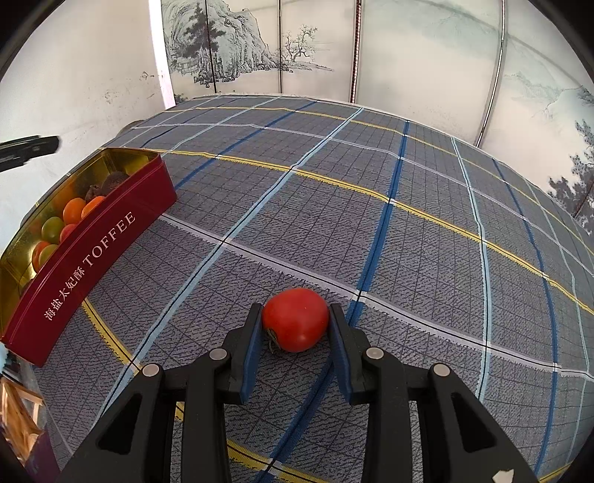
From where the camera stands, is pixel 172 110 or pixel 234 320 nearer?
pixel 234 320

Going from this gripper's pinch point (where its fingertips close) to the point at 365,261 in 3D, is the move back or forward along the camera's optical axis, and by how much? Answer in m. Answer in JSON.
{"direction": "forward", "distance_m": 0.024}

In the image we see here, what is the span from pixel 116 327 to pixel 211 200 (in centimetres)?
13.7

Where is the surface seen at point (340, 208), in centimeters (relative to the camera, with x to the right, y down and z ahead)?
(3.8, -3.8, 18.9)

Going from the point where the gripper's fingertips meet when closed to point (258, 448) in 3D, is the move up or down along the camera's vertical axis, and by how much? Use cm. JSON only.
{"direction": "down", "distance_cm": 5.8}

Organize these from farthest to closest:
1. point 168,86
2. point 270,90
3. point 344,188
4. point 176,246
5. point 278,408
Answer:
point 168,86
point 270,90
point 344,188
point 176,246
point 278,408

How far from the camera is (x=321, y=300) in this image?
0.360ft

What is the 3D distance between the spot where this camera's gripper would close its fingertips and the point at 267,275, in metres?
0.034

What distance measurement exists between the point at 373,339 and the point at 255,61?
53.07 inches

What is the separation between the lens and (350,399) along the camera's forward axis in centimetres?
6.1

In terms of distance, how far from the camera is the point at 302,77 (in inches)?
32.02

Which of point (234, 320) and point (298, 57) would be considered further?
point (298, 57)

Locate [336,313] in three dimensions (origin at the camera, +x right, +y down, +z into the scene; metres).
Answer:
(0.019, 0.028, 0.104)

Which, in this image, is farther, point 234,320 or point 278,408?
point 234,320

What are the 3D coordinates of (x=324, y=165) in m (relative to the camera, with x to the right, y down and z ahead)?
(0.031, -0.096, 0.236)

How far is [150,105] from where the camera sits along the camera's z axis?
4.016ft

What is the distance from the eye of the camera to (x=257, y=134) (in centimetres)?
29.9

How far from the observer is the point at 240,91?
1078 mm

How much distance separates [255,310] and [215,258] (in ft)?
0.220

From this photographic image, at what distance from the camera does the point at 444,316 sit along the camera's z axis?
0.407 ft

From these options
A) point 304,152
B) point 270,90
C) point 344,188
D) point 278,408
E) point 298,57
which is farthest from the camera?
point 270,90

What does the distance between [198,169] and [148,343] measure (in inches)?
7.90

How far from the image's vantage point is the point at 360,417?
0.090 metres

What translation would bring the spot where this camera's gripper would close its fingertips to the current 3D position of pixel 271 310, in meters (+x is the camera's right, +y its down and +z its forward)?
(-0.012, -0.011, -0.028)

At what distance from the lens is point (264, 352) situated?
0.113 m

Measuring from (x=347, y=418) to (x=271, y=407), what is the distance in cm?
3.8

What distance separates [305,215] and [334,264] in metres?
0.053
